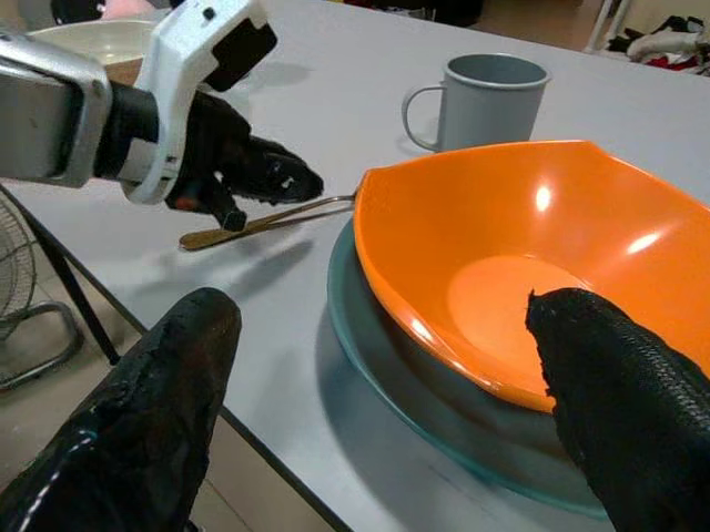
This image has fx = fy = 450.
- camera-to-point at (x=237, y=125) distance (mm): 225
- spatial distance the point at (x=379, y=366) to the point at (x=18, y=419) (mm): 1010
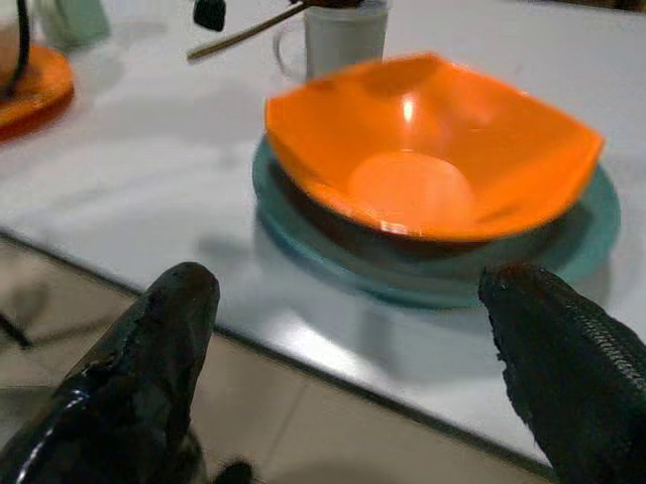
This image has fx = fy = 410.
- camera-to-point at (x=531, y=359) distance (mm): 79
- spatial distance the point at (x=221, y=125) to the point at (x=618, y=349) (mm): 323
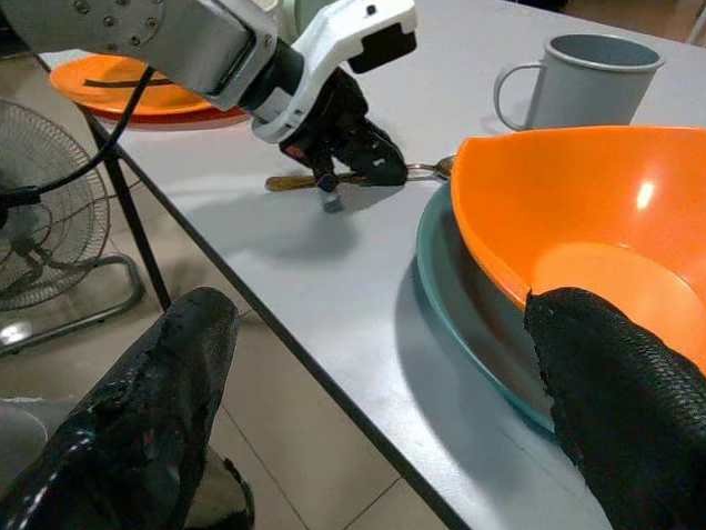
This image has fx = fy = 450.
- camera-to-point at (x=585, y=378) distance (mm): 76
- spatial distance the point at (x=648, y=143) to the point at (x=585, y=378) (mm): 234
